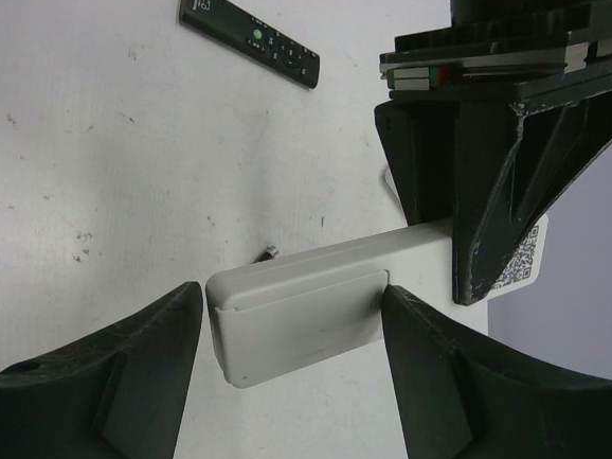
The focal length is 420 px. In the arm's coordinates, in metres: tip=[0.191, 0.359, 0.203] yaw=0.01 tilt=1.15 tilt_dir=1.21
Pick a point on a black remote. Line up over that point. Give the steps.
Black remote: pixel (208, 11)
Going straight down, the gripper lands at: (290, 294)
Error right in the image ~ 0.051 m (measured parallel to the ground, though from here the point appears left of the landing spot)
Error up in the image ~ 0.245 m
Image right, in the arm's axes = (cos(yaw), sin(yaw)) = (cos(0.01), sin(0.01)) = (1.000, 0.010)
Image up, in the arm's axes = (-sin(yaw), cos(yaw)) = (-0.010, 1.000)
Move = error right * image right + error up * image up = 0.051 * (1.000, 0.010) + 0.245 * (-0.010, 1.000) = (0.049, 0.246) m
New position = tip + move = (0.191, 0.359) + (0.049, 0.246) = (0.240, 0.605) m
Length of the move = sqrt(0.049**2 + 0.246**2) = 0.251 m
Lined up already (within 0.02 m)? 0.251 >= 0.02, so no
